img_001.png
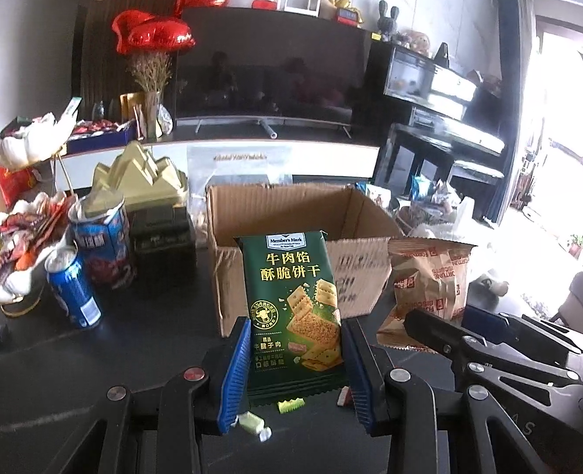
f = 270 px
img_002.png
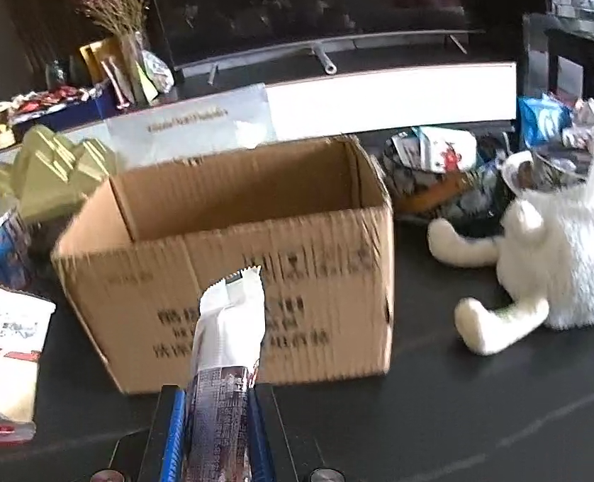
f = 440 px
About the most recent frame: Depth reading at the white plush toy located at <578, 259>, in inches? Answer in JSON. {"answer_in": 12.4}
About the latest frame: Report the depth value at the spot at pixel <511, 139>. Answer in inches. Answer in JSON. {"answer_in": 57.7}
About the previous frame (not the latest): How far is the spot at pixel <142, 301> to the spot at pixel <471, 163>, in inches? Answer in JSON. {"answer_in": 78.0}
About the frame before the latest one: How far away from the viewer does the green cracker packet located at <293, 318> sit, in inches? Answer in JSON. {"answer_in": 4.7}
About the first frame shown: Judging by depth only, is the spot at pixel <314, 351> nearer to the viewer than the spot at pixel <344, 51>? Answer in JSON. {"answer": true}
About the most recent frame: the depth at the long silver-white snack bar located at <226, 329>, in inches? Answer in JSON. {"answer_in": 4.9}
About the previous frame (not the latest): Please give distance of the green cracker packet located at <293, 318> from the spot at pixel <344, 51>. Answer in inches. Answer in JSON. {"answer_in": 71.0}
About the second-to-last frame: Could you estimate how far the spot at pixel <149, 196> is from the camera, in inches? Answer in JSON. {"answer_in": 16.8}
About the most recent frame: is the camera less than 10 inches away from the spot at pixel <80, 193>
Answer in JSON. {"answer": false}
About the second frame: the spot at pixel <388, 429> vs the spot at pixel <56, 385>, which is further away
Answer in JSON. {"answer": "spot at pixel <56, 385>"}
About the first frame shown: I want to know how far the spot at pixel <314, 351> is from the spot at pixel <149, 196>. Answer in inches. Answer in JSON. {"answer_in": 16.8}
